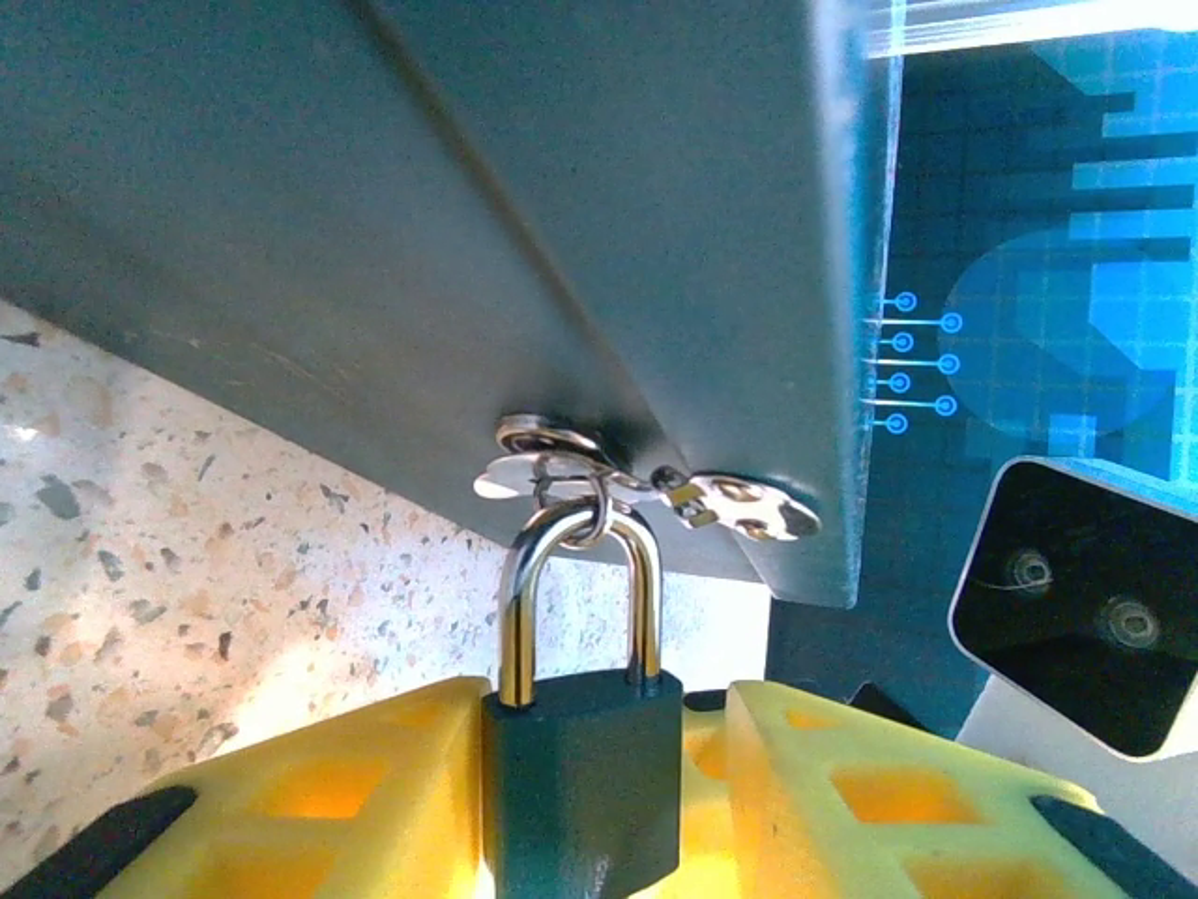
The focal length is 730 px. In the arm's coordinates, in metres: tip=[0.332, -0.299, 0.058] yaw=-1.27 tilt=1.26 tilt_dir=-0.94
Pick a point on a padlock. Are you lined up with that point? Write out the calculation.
Padlock: at (584, 778)
Spot straight below the gripper: (608, 716)
Error right in the image: about -0.012 m
Error up in the image: about -0.002 m
Image right, in the arm's axes = (cos(yaw), sin(yaw)) = (cos(-1.27), sin(-1.27)) = (0.296, -0.955)
Image up, in the arm's axes = (-sin(yaw), cos(yaw)) = (0.955, 0.296)
Move = error right * image right + error up * image up = -0.012 * (0.296, -0.955) + (-0.002) * (0.955, 0.296) = (-0.005, 0.011) m
Goal = tip + move = (0.332, -0.299) + (-0.005, 0.011) = (0.327, -0.288) m
Distance to move = sqrt((-0.005)^2 + 0.011^2) = 0.012 m
Lined up (within 0.02 m)? 0.012 < 0.02, so yes
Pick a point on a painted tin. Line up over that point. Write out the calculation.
Painted tin: at (468, 225)
Spot straight below the gripper: (608, 716)
Error right in the image: about -0.036 m
Error up in the image: about 0.055 m
Image right, in the arm's axes = (cos(yaw), sin(yaw)) = (cos(-1.27), sin(-1.27)) = (0.296, -0.955)
Image up, in the arm's axes = (-sin(yaw), cos(yaw)) = (0.955, 0.296)
Move = error right * image right + error up * image up = -0.036 * (0.296, -0.955) + 0.055 * (0.955, 0.296) = (0.042, 0.051) m
Goal = tip + move = (0.332, -0.299) + (0.042, 0.051) = (0.374, -0.248) m
Distance to move = sqrt(0.042^2 + 0.051^2) = 0.066 m
Lined up already (within 0.02 m)? 0.066 >= 0.02, so no
